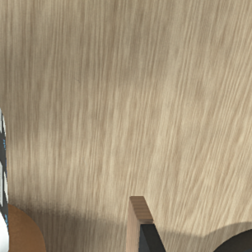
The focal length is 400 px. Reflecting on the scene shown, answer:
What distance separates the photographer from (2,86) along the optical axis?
0.775ft

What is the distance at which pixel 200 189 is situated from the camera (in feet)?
1.04

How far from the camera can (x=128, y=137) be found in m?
0.28

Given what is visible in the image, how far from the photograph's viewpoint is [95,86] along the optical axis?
0.25 meters

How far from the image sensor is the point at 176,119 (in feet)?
0.93

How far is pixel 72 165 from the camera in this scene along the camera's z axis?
276 millimetres

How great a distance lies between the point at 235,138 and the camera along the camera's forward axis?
30.2 cm
